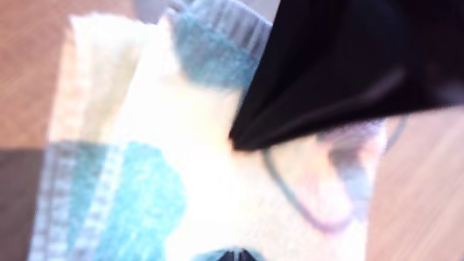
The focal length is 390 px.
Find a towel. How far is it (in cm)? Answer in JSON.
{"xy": [159, 196], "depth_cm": 13.1}
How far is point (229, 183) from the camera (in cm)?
15.0
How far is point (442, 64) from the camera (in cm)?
8.1
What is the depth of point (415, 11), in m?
0.087
